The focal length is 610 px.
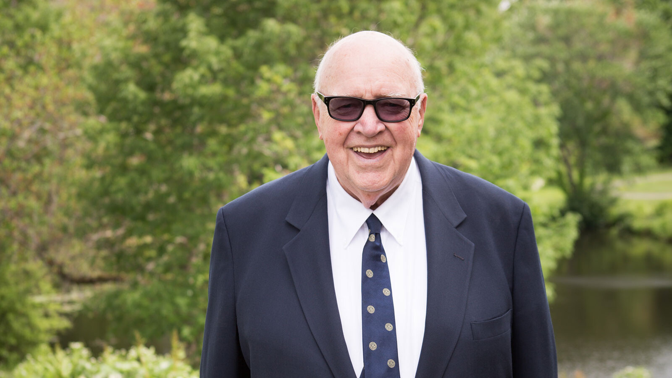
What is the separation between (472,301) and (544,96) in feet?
39.5

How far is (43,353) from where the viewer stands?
976cm

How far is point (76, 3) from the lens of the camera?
1395cm

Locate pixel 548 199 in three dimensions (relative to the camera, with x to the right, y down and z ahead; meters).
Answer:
(11.90, 0.60, 34.34)

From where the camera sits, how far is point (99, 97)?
10.8m

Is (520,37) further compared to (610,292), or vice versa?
(520,37)

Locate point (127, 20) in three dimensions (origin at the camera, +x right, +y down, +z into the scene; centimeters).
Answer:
(-396, -319, 1166)

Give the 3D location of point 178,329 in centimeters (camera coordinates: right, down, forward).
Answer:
(-263, 235, 1027)

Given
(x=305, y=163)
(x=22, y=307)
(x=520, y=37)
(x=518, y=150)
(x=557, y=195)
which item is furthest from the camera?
(x=557, y=195)

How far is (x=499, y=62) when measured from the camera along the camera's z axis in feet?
38.0

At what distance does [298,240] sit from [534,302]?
70cm

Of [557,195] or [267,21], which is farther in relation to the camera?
[557,195]

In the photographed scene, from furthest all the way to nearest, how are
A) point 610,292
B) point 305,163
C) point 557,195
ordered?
point 557,195
point 610,292
point 305,163

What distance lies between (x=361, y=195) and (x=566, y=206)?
99.9ft

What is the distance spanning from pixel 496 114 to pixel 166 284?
6311 mm

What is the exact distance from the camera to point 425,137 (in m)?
8.89

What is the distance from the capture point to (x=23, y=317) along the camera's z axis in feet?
39.2

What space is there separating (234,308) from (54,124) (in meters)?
13.1

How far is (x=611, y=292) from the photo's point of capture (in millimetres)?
21703

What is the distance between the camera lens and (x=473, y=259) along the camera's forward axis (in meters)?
1.76

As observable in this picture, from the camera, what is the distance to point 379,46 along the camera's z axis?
1.69 m

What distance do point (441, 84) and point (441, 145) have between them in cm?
203

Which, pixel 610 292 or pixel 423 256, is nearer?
pixel 423 256
